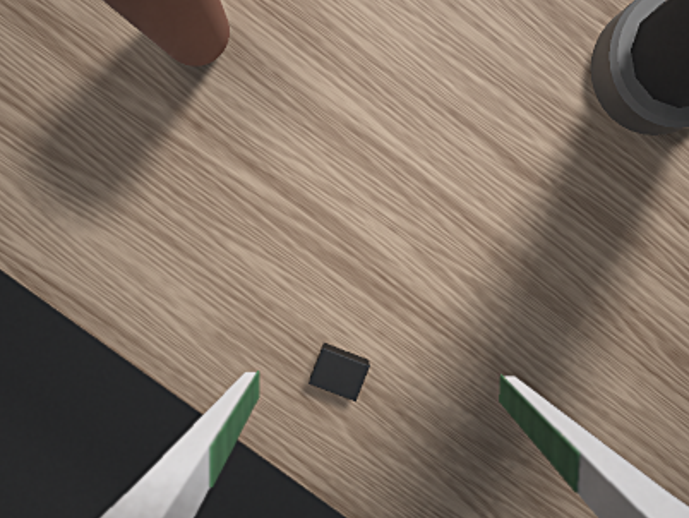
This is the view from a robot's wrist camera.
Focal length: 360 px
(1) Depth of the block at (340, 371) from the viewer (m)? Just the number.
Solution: 0.233
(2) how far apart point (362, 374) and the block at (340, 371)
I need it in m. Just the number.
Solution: 0.015
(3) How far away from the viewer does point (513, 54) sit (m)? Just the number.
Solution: 0.233
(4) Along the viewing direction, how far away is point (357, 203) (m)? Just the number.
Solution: 0.239
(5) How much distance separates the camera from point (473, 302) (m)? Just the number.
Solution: 0.244
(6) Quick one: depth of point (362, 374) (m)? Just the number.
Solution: 0.233
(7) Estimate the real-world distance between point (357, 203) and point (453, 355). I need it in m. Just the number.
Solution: 0.124
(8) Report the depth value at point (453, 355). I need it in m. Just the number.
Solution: 0.246
